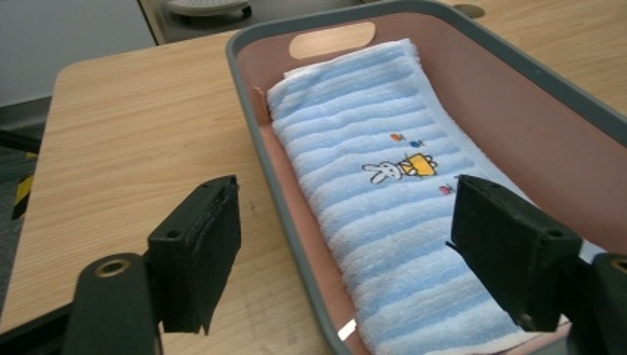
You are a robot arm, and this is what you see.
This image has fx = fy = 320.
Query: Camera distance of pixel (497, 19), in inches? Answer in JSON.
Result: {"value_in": 17.6}
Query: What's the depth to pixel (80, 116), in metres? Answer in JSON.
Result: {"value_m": 0.330}
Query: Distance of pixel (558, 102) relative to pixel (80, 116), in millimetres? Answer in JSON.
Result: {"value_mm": 418}
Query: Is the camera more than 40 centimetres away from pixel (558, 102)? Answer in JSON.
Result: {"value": false}
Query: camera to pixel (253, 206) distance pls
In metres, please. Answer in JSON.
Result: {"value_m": 0.250}
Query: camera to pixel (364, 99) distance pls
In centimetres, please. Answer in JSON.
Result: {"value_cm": 29.1}
